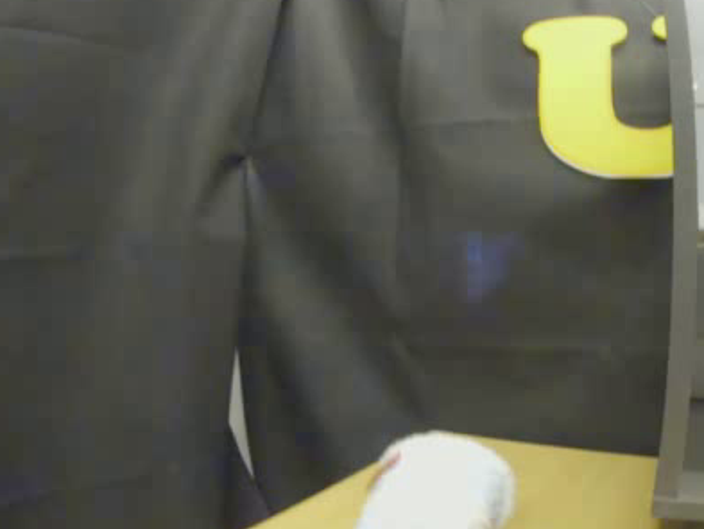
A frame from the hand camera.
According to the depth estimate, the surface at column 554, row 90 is eighty-five centimetres from the camera.
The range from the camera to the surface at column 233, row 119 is one hundred eleven centimetres.
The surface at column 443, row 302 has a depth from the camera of ninety-five centimetres.
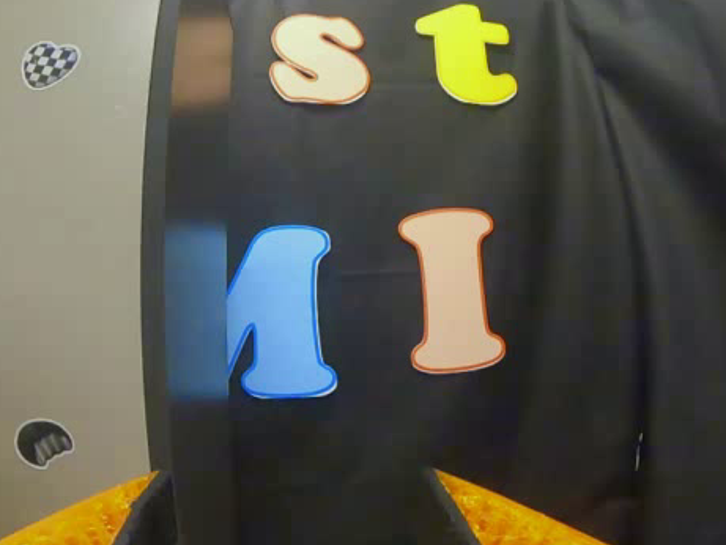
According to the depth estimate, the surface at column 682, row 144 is sixty-eight centimetres from the camera.
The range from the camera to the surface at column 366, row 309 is eighty-one centimetres.
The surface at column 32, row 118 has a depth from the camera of twenty-seven centimetres.
